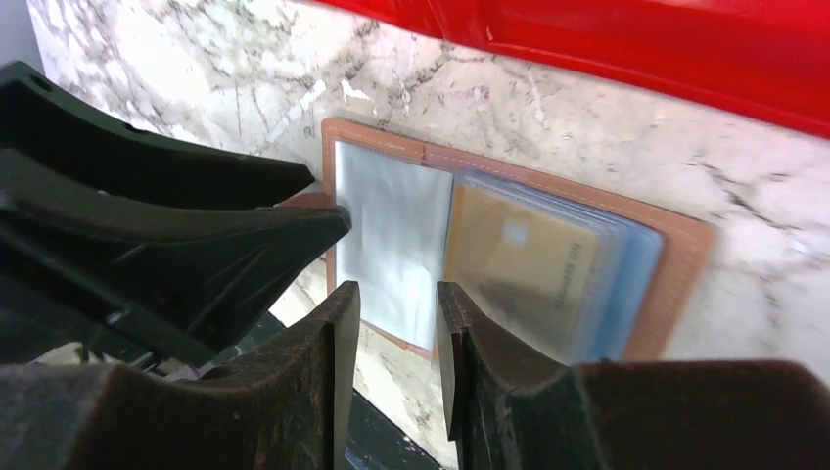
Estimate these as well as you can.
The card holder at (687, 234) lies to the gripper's right.
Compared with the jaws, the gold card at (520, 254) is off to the right.
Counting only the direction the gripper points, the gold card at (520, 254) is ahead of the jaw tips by 1.0 cm.
